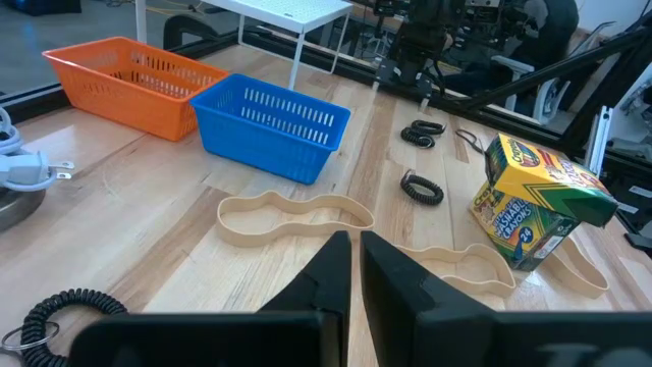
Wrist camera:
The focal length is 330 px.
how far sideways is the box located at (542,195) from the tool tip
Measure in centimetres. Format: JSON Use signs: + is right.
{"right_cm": 17.9}
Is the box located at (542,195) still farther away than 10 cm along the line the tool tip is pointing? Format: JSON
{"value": true}
